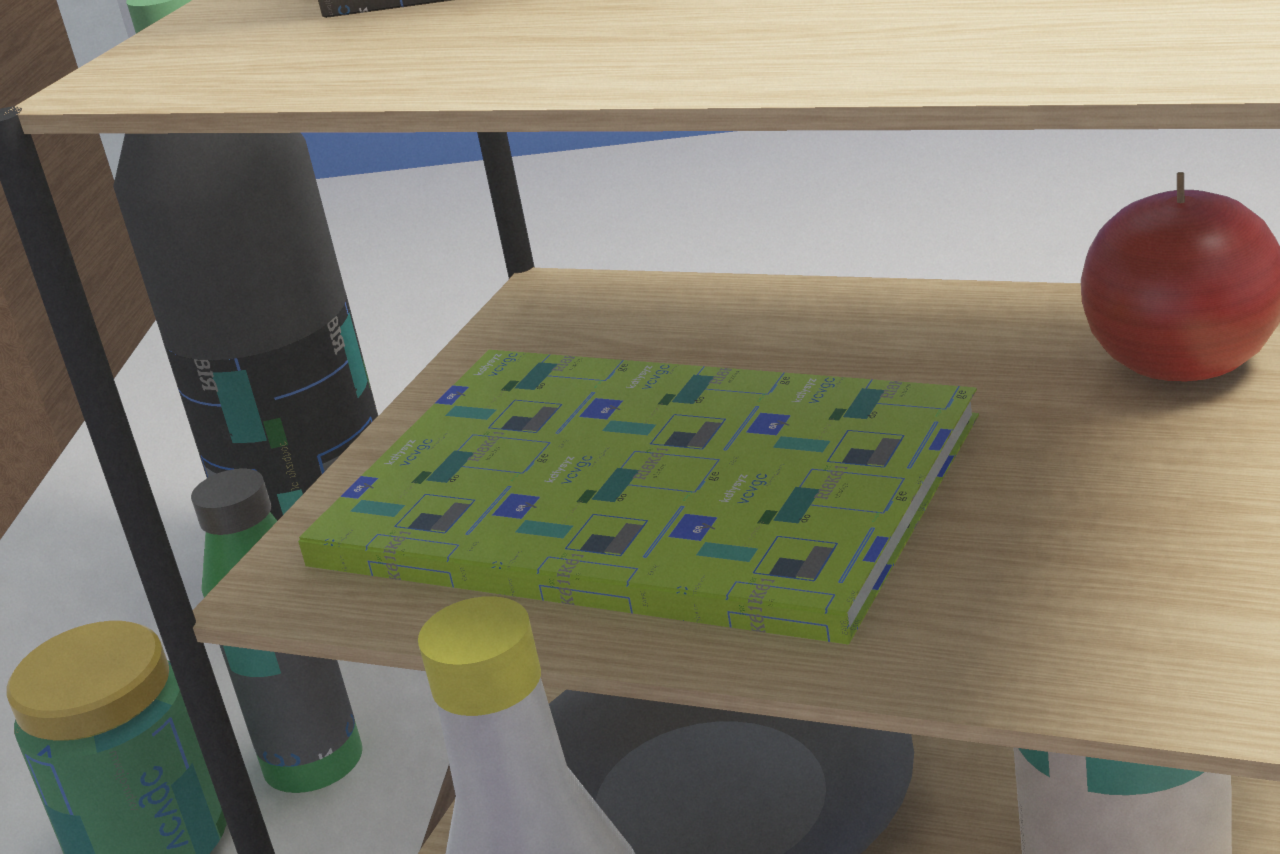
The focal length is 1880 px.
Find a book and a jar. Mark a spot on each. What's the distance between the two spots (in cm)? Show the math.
Book: at (655, 490), depth ≈ 61.7 cm
Jar: at (113, 744), depth ≈ 74.0 cm
Offset across the image ≈ 23.6 cm
Depth offset = 74.0 - 61.7 = 12.3 cm
Straight-line distance = sqrt(offset across the image^2 + depth offset^2) = sqrt(23.6^2 + 12.3^2) = 26.6 cm
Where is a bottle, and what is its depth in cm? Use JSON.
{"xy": [268, 684], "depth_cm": 79.2}
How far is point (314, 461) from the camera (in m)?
0.883
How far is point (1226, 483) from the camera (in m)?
0.587
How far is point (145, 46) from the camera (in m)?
0.563
